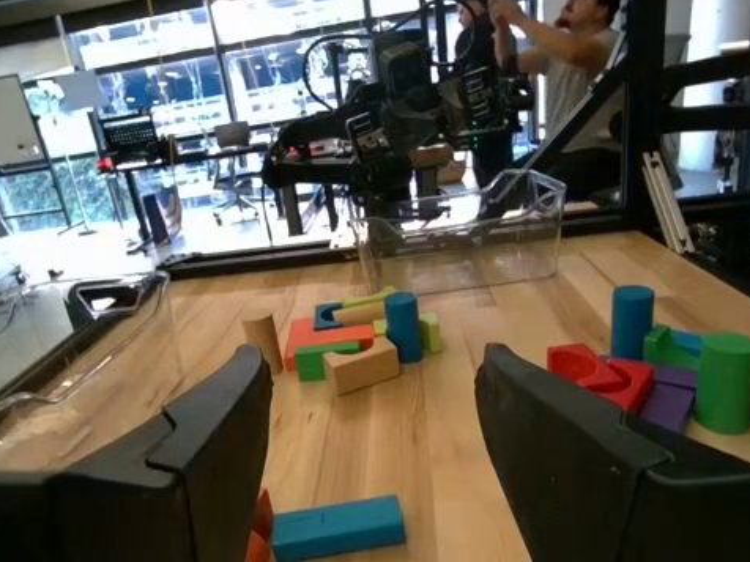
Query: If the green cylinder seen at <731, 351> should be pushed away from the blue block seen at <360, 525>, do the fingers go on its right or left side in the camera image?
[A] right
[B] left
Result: B
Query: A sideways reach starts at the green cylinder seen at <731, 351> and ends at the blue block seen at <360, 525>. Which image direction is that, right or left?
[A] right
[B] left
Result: B
